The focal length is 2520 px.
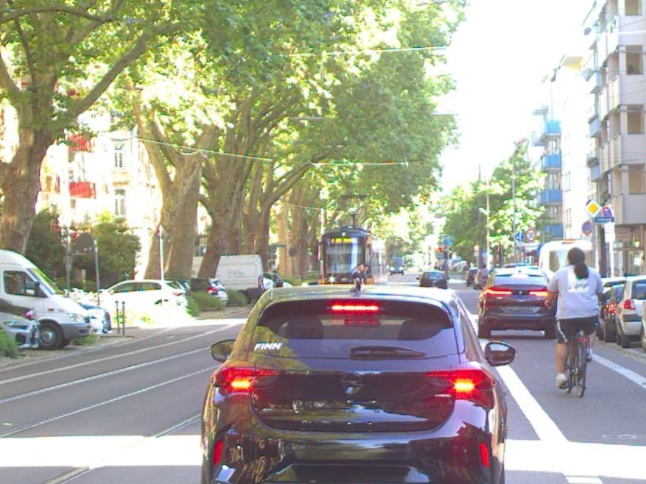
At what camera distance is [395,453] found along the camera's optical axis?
517 inches

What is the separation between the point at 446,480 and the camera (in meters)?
13.2

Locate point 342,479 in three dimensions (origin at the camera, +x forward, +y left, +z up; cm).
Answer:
(1317, -10, -123)

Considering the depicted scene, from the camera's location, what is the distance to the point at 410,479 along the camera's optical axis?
13.2 meters

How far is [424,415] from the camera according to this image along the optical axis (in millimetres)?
13213

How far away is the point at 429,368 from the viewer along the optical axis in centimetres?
1332

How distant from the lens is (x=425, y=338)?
13453mm

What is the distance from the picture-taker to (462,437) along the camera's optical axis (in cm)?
1315

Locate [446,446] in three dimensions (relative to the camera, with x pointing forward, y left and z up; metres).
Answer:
(13.28, -0.65, -1.07)

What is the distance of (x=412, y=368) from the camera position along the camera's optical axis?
1329 centimetres

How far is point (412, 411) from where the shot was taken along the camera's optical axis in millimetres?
13248
